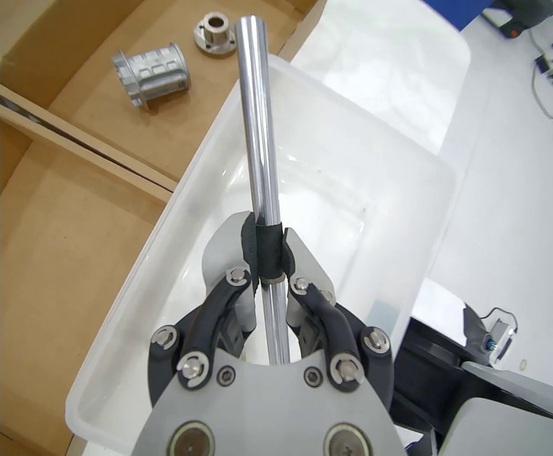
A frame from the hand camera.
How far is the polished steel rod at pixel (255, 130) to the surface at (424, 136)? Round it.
30 cm
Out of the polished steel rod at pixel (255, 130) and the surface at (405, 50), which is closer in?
the polished steel rod at pixel (255, 130)
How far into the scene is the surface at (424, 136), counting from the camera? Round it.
28 cm
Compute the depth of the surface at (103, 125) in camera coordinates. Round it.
21 cm
